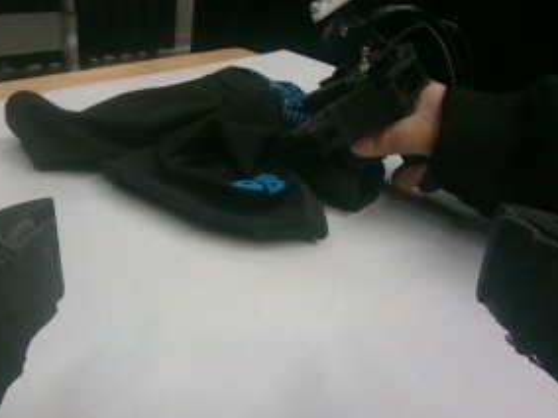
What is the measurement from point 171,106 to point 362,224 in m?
0.177

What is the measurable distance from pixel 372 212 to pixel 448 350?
0.410 feet

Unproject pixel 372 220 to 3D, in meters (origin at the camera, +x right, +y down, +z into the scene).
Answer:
(0.069, 0.009, 0.331)

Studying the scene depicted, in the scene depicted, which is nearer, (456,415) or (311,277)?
(456,415)

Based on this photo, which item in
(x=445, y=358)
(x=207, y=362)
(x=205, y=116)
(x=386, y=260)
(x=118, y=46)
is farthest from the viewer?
(x=118, y=46)

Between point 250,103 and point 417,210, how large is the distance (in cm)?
16.0

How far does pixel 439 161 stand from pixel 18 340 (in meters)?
0.299

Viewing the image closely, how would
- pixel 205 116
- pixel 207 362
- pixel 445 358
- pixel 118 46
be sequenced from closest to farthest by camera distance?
pixel 207 362 < pixel 445 358 < pixel 205 116 < pixel 118 46

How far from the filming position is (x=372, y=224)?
326 millimetres

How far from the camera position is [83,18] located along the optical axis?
177.7cm

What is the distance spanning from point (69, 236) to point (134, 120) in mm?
112

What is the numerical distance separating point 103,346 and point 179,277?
59 millimetres

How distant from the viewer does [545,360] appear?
0.267ft

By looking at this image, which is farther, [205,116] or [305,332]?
[205,116]

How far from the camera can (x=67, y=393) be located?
0.171 meters

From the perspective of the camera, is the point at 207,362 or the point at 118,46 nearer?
the point at 207,362

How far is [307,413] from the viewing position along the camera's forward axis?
19.0 cm

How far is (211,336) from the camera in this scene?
21.1 centimetres

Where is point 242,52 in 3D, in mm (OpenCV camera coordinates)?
(-64, -274, 734)

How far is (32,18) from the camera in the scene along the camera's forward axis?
1549 millimetres

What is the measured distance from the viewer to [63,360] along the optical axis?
0.598 ft

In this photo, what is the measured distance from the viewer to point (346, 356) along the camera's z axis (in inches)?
8.68

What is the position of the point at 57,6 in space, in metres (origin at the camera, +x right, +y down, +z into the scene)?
(-0.913, -0.839, 1.648)
